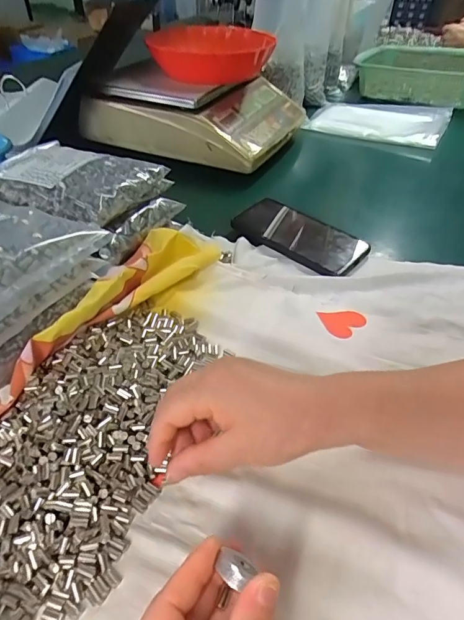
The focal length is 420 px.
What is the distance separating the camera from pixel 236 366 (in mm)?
268

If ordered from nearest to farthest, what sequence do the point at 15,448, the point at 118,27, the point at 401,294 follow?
1. the point at 15,448
2. the point at 401,294
3. the point at 118,27

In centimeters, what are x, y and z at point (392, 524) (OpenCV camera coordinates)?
(10.4, 13.8, 27.4)

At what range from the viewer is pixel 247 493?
0.934 ft

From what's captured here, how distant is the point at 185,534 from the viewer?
0.892 ft

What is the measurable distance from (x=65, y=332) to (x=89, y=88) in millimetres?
484

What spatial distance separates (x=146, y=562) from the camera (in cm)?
25.9

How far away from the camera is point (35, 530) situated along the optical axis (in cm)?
26.0

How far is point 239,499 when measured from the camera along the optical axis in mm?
283

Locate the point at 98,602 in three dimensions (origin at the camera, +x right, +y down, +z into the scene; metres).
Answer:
(-0.076, 0.167, 0.243)

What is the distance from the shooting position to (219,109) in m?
0.646

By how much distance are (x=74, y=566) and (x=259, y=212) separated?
43.2 cm

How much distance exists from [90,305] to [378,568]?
11.37 inches

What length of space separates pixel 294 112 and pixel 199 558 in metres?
0.736

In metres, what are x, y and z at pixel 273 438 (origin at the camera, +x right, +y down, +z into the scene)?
(0.024, 0.075, 0.248)

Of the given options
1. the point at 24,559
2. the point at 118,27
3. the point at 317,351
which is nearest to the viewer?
the point at 24,559

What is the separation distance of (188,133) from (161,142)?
53mm

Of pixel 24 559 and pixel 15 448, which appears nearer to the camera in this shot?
pixel 24 559

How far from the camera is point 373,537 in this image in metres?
0.266

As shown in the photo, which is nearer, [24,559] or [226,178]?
[24,559]

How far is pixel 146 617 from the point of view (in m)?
0.190

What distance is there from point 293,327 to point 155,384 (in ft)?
0.479

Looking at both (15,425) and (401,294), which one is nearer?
(15,425)
